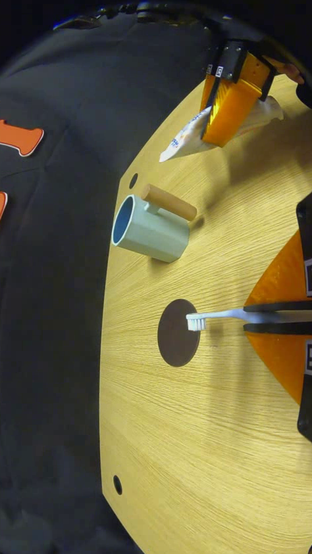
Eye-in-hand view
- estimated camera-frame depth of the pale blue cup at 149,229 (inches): 10
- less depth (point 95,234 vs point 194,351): point 194,351
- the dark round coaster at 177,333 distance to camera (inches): 10
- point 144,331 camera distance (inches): 14
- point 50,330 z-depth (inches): 18
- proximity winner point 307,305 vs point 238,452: point 307,305
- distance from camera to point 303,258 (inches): 3
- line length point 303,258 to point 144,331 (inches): 12
